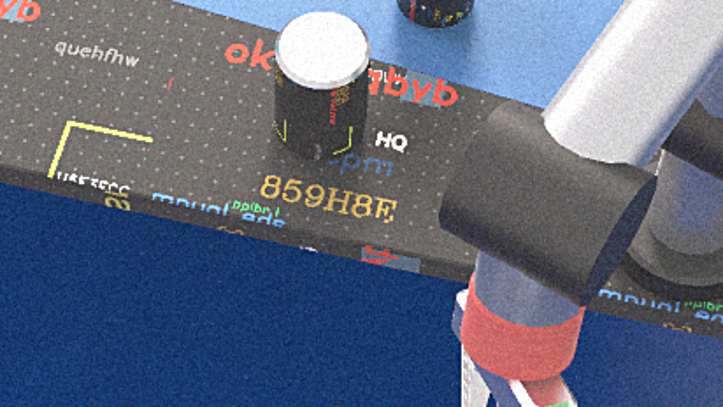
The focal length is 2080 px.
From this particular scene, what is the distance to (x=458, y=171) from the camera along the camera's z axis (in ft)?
4.001

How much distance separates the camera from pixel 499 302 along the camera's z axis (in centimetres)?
126.4

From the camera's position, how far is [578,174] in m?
1.208

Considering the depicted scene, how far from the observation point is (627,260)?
5.272 ft

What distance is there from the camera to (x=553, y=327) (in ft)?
4.167

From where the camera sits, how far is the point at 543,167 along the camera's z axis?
1209mm
